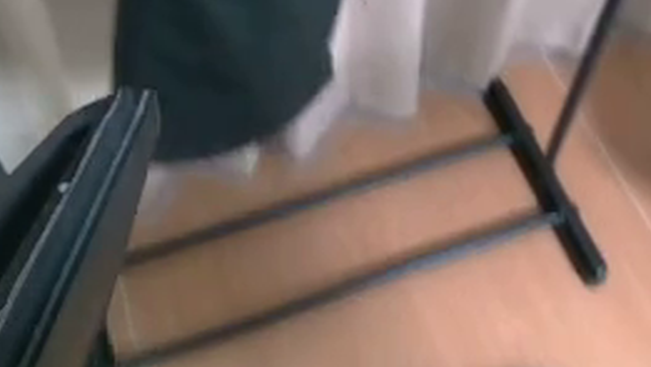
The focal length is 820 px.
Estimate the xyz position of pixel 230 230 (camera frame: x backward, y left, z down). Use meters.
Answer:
(-1.325, 0.150, 0.073)

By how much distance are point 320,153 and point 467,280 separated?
1.083 ft

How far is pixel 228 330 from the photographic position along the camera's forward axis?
1.243 metres

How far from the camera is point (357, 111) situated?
4.729 ft

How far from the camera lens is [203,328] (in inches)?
49.41

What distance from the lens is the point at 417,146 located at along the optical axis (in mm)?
1411

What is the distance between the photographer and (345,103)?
4.652 ft

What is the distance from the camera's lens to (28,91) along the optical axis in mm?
1119

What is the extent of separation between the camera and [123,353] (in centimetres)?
123.7

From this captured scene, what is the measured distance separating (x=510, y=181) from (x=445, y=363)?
339mm

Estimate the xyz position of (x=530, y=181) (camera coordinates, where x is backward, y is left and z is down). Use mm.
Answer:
(-1371, -346, -5)

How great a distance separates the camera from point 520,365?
1.219 m

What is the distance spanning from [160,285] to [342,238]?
0.290m

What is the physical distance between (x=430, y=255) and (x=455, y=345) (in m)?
0.146

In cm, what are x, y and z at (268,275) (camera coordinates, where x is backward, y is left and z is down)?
(-129.5, 8.8, 14.2)

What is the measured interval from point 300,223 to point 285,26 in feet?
2.513

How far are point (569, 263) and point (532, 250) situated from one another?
0.204 feet

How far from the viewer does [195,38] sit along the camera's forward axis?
54.6 centimetres
